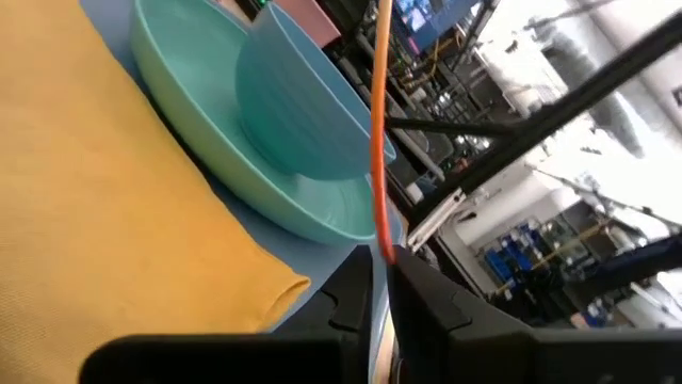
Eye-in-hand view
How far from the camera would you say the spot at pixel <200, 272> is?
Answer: 0.143 m
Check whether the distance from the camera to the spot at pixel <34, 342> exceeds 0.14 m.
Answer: no
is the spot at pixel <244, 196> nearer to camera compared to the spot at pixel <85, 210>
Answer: no
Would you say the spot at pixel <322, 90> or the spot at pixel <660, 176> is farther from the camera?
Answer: the spot at pixel <660, 176>
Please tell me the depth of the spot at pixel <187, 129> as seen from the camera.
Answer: 0.179 m
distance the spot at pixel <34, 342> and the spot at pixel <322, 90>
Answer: 0.168 m
